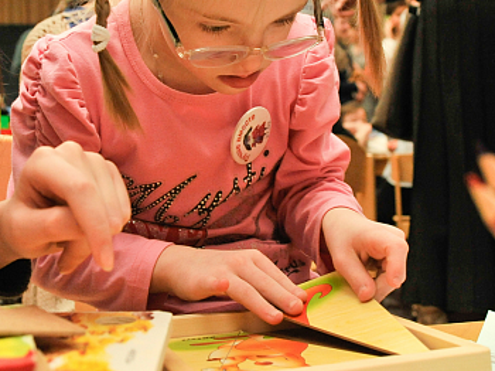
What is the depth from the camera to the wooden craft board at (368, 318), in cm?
56.8
